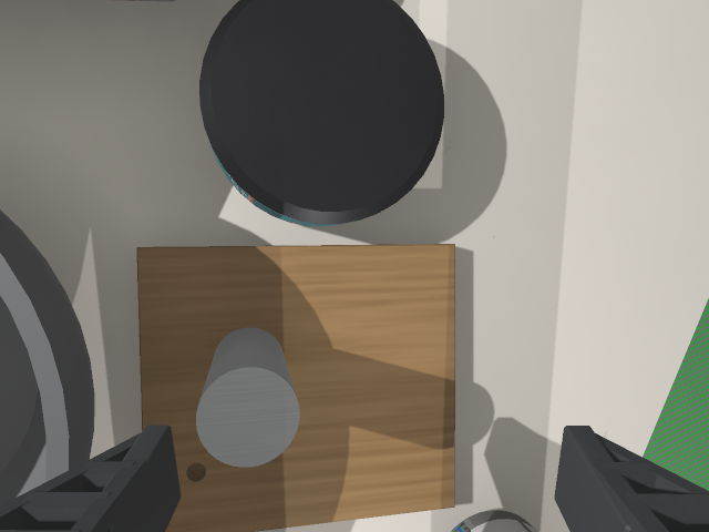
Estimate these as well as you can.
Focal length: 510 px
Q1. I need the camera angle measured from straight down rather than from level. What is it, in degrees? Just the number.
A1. 12

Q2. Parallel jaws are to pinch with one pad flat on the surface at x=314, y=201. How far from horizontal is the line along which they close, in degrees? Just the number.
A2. 90

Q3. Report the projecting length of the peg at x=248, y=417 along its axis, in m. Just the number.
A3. 0.062

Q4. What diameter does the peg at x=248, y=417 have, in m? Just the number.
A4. 0.027

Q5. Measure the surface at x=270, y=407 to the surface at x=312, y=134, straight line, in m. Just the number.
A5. 0.089

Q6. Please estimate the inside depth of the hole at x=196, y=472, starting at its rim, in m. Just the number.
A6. 0.007

